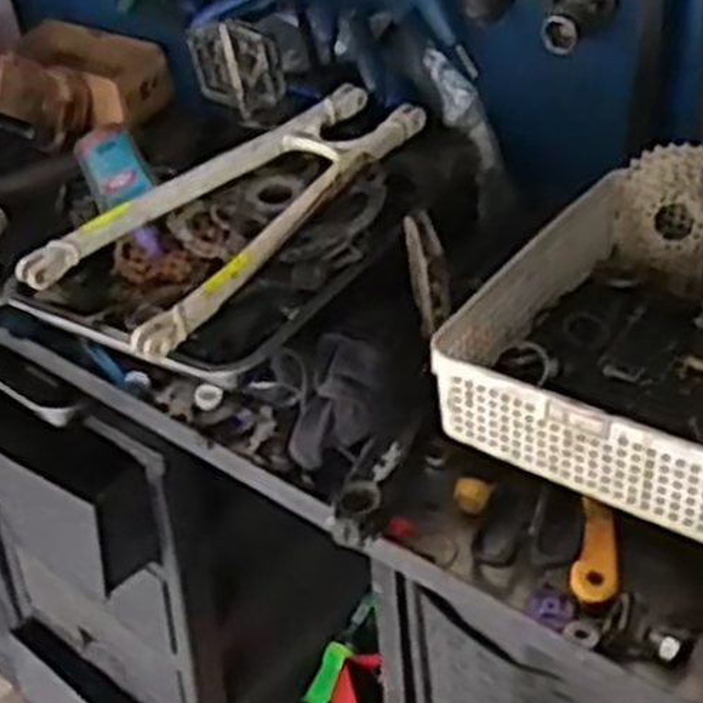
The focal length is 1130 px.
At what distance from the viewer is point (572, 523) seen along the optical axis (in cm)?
83.0

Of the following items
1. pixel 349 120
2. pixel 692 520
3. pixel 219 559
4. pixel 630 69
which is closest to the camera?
pixel 692 520

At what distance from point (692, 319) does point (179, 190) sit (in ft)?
1.503

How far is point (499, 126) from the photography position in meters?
1.057

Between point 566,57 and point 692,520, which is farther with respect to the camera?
point 566,57

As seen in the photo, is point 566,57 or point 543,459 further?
point 566,57

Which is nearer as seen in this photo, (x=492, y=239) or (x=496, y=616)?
(x=496, y=616)

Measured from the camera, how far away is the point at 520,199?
1.090 metres

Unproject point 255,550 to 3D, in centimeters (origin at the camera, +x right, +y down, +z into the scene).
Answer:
(-11.1, 22.6, 130.0)

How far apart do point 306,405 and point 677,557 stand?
0.299 meters

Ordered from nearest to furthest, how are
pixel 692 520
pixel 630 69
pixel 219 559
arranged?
1. pixel 692 520
2. pixel 630 69
3. pixel 219 559

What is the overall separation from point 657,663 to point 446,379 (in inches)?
9.41

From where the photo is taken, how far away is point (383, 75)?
3.601 ft

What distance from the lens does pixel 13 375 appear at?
1107mm

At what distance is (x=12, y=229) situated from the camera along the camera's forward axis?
1187mm

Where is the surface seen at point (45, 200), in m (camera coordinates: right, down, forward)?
(-0.329, -0.162, 1.194)

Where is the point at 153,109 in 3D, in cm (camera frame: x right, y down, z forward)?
(-24.0, -29.4, 134.9)

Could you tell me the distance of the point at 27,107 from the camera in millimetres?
1300

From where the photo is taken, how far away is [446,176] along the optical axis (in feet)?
3.440

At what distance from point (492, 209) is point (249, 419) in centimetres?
31.3

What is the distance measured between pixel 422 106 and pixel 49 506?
26.48 inches

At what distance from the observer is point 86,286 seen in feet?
3.281

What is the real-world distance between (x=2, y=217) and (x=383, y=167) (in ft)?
1.492
